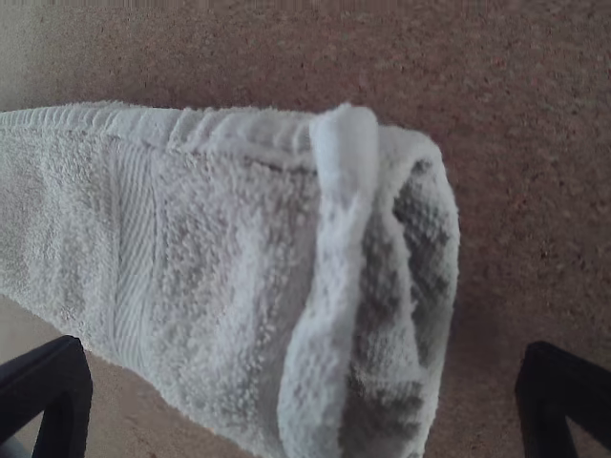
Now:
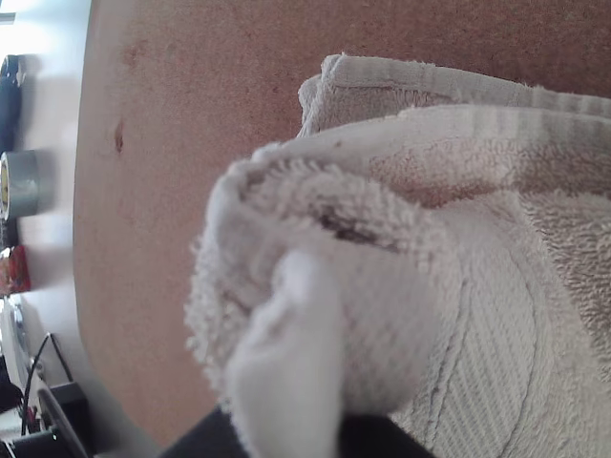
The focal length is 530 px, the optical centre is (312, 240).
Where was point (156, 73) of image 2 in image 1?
out of view
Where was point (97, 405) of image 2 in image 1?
out of view
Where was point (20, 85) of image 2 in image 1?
out of view
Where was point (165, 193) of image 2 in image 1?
out of view
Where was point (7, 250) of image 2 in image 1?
out of view
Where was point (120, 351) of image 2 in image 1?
out of view
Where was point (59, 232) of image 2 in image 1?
out of view
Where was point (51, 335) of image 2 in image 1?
out of view
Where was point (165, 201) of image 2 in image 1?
out of view
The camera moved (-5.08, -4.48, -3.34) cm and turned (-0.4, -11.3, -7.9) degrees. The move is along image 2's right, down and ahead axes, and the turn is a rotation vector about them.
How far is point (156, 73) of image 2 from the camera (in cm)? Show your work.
Same point in image 1: out of view, so can't triangulate
Depth by eye ≈ 33.4 cm
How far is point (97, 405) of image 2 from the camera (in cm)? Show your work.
Same point in image 1: out of view, so can't triangulate
Depth by eye ≈ 53.2 cm
